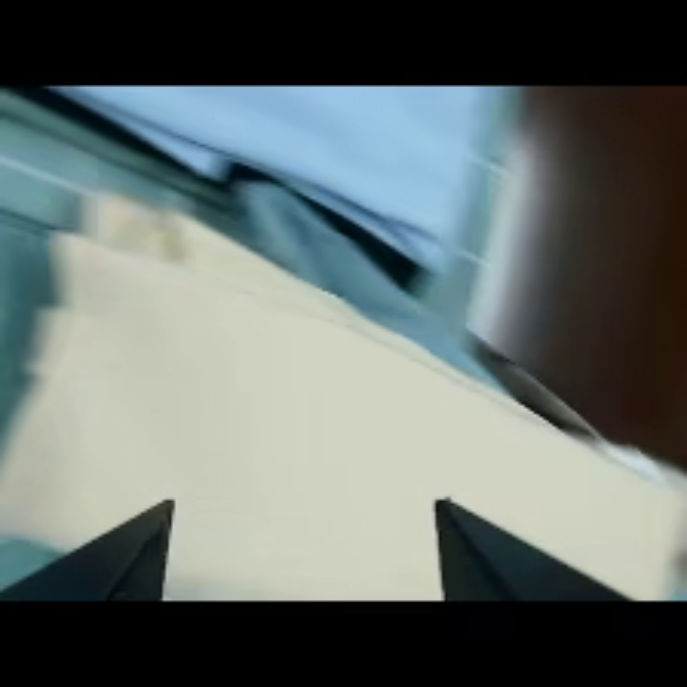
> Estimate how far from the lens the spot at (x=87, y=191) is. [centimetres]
About 37.4 cm from the camera.
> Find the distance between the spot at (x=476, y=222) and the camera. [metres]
Close to 0.442 m.
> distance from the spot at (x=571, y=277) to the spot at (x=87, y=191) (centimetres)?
Straight line: 30.4 cm.
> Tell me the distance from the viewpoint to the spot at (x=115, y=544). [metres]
I'd estimate 0.159 m.
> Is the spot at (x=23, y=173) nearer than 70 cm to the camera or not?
Yep.
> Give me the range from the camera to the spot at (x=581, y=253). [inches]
18.0 in, roughly.
